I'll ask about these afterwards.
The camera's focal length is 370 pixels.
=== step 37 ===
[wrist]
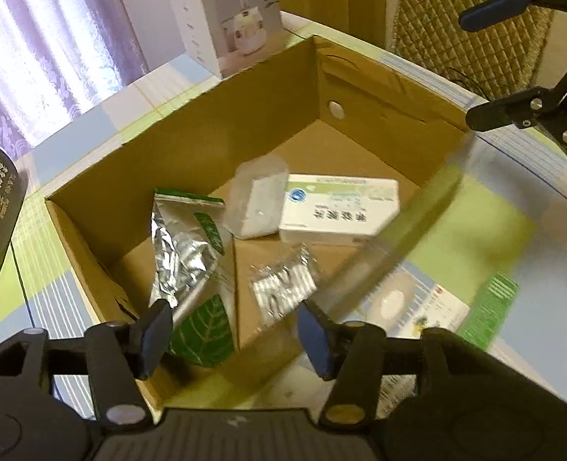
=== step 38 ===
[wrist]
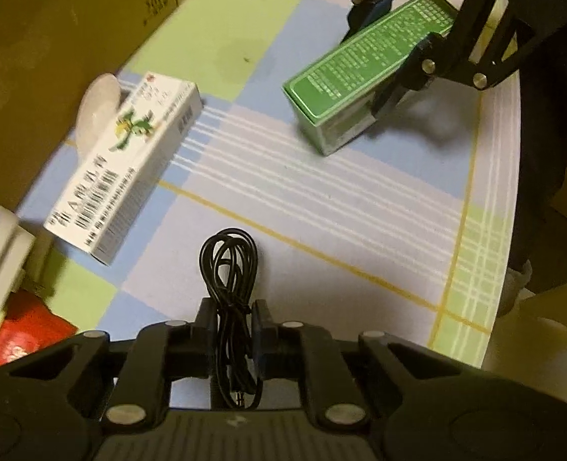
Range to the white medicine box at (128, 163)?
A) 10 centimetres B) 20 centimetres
B
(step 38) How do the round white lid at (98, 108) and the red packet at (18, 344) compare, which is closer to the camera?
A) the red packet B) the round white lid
A
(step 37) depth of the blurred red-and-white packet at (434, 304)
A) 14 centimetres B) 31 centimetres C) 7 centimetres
B
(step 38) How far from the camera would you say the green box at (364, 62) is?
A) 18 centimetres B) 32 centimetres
A
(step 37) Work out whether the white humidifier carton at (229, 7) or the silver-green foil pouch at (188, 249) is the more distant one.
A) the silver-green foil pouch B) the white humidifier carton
B
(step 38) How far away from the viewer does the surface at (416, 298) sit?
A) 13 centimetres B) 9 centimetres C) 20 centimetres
C
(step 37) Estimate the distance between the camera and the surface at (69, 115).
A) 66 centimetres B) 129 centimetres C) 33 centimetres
B
